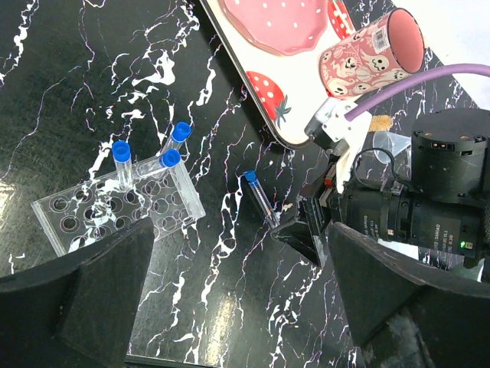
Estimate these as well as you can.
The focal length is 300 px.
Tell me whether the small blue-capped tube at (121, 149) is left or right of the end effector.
Left
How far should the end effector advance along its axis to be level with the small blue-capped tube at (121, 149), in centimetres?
Roughly 8.0 centimetres
